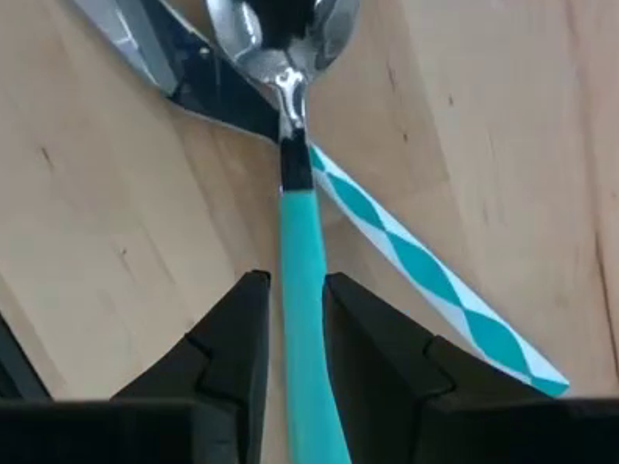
How far off is the spot at pixel (16,114) from whoever took this picture, in centimeters? Use a full sentence. Answer: The camera is separated from the spot at pixel (16,114) by 12.8 cm.
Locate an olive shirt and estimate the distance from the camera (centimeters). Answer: I can't see the olive shirt here.
Do you see a spoon anywhere? Answer: yes
